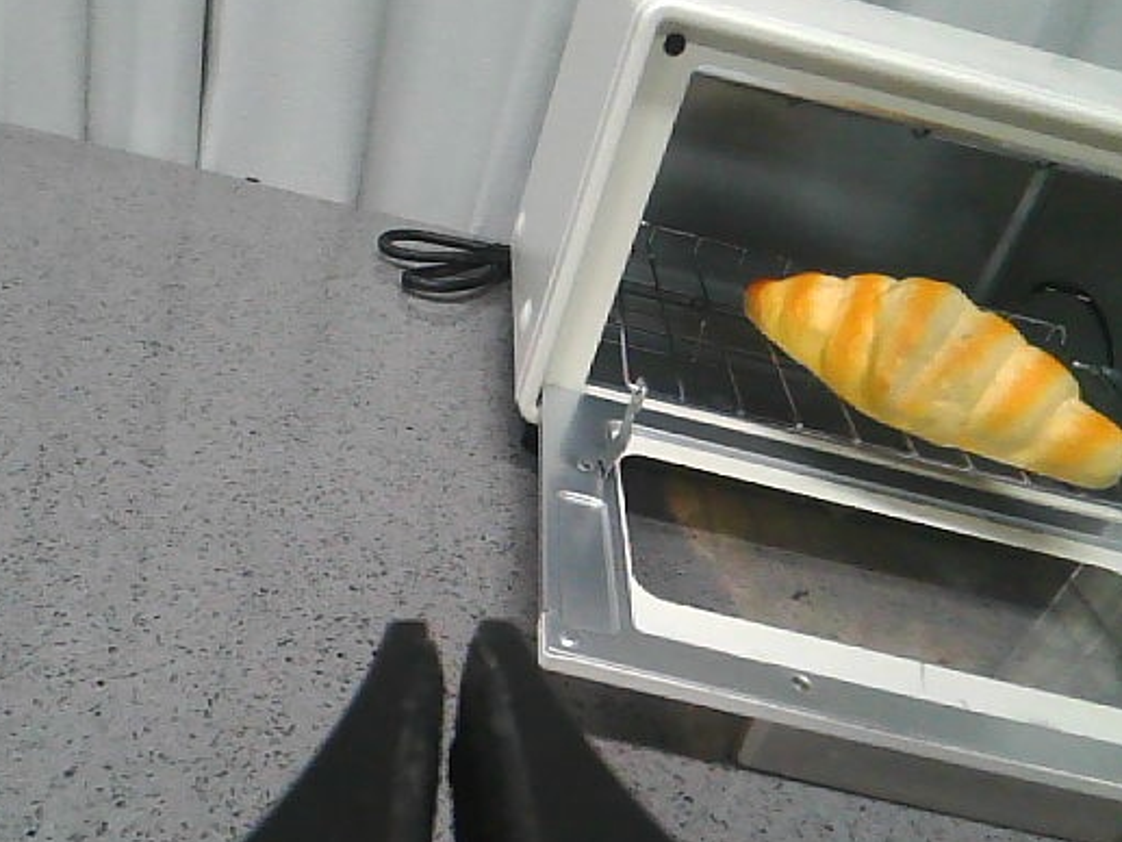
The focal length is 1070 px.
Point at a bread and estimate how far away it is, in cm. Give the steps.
Pixel: (906, 350)
Edge pixels: (914, 435), (969, 300)
Span in the image = sqrt((969 - 914)**2 + (435 - 300)**2) = 146 px
True span ~ 5.8 cm
Distance = focal length * true span / span in the image = 1070 * 5.8 / 146 = 42.5 cm
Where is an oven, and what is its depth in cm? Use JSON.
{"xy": [912, 613], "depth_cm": 44.4}
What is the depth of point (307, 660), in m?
0.342
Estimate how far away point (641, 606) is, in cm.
35.0
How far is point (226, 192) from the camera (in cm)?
67.1
